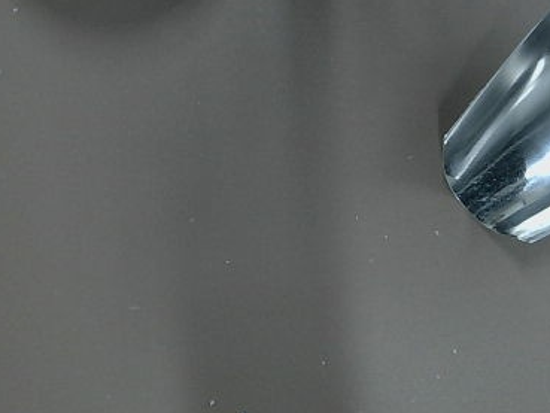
Q1. If I'm looking through this camera, how far away is the spot at (128, 41)?
Options: 340.1 cm | 80.8 cm | 39.4 cm | 165.8 cm
A1. 39.4 cm

Q2. What is the depth value of the spot at (364, 330)?
Options: 55.7 cm | 37.3 cm
A2. 37.3 cm

Q3. If I'm looking through this camera, how far away is the spot at (166, 87)?
Options: 39.1 cm | 12.5 cm | 22.1 cm
A3. 39.1 cm

Q4. How far is the spot at (179, 82) from me, looking through this camera?
Options: 94.7 cm | 38.9 cm | 60.7 cm
A4. 38.9 cm

